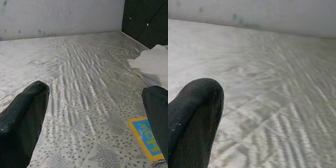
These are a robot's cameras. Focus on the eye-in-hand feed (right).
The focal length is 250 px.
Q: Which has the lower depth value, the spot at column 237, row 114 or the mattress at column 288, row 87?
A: the spot at column 237, row 114
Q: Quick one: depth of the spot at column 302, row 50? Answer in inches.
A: about 51.2 inches
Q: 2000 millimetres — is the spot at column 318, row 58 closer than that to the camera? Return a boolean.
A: true
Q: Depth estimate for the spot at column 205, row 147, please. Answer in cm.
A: about 8.8 centimetres
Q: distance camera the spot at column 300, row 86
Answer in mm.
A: about 951 millimetres
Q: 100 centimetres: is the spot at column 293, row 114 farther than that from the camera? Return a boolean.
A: false
